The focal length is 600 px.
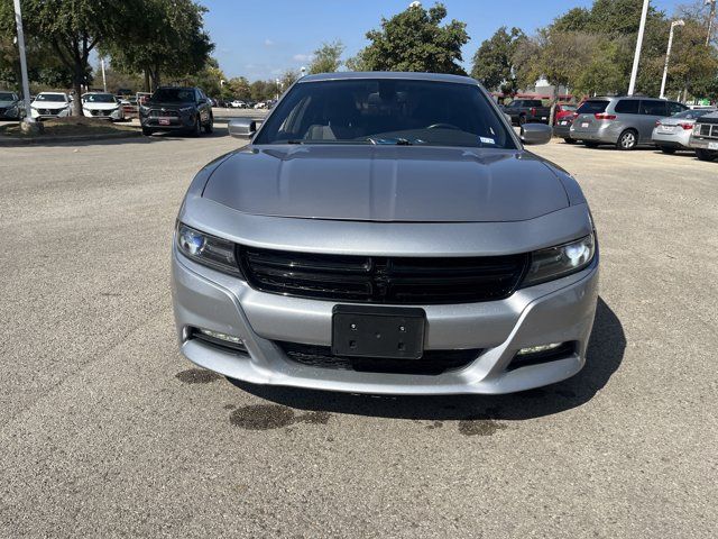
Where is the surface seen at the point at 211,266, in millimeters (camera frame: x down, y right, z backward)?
(-12, -631, -2561)

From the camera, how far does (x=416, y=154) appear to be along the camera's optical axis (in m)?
3.26

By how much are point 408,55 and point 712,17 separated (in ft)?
69.2

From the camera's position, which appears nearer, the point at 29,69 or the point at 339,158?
the point at 339,158

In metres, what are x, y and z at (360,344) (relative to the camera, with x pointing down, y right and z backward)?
(0.29, 0.01, -2.35)

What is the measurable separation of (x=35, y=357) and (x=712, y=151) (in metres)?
17.5

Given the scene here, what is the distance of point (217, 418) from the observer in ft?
9.04

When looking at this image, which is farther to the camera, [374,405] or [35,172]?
[35,172]

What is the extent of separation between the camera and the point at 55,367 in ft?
10.5

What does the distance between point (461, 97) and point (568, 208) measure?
1.73 m

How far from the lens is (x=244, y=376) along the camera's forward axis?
2.51 m

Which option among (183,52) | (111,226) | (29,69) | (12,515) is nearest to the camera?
(12,515)

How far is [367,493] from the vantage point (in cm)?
227

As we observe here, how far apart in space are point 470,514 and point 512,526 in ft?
0.48

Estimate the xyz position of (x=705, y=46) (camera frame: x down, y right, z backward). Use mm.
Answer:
(-13569, 21089, -36500)

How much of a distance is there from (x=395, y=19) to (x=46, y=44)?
31.7 metres

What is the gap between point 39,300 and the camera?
4.21m

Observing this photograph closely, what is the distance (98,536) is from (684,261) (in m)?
5.65

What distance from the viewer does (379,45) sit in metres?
49.2

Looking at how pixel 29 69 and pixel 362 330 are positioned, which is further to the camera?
pixel 29 69

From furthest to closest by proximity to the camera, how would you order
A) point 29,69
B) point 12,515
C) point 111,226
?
1. point 29,69
2. point 111,226
3. point 12,515

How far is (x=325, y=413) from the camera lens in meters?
2.81

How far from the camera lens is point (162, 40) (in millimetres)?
26797
